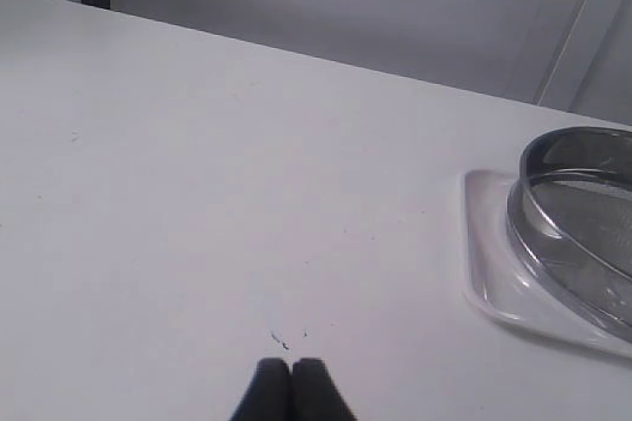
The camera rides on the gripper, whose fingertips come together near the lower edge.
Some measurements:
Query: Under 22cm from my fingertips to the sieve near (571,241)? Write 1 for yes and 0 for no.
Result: 0
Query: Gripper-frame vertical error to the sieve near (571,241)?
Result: 5.9cm down
